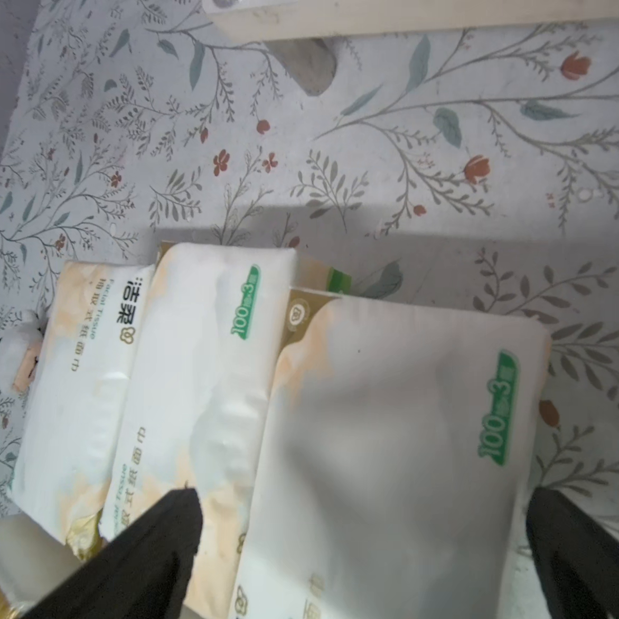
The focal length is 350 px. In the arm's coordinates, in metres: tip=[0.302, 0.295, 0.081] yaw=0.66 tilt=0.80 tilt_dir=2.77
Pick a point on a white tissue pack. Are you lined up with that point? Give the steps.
White tissue pack: at (393, 463)
Where the gripper would land if lowered vertically: (380, 503)
Offset right in the image: about 0.004 m
Offset up in the image: about 0.011 m
Image right, in the arm's axes = (cos(yaw), sin(yaw)) = (cos(0.66), sin(0.66)) = (0.790, 0.613)
Image up, in the arm's axes = (-sin(yaw), cos(yaw)) = (-0.613, 0.790)
Move = offset right * image right + offset up * image up = 0.004 * (0.790, 0.613) + 0.011 * (-0.613, 0.790) = (-0.004, 0.011) m
Target = tip + move = (0.302, 0.295) + (-0.004, 0.011) = (0.298, 0.306) m
Distance to move = sqrt((-0.004)^2 + 0.011^2) = 0.012 m
Lined up (within 0.02 m)? 0.012 < 0.02, so yes
